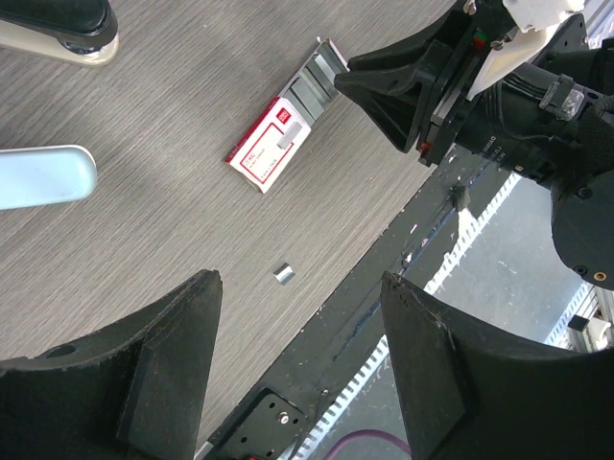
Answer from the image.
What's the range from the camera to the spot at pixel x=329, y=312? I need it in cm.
About 38.7 centimeters from the camera.
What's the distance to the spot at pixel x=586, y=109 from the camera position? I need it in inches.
7.6 inches.
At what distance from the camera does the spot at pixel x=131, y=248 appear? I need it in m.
It's 0.272 meters away.
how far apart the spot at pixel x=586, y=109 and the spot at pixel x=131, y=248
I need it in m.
About 0.294 meters.
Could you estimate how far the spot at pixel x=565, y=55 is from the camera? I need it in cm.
The spot at pixel x=565, y=55 sits about 45.3 centimeters away.
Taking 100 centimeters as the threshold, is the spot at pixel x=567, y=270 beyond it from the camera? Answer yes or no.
No.
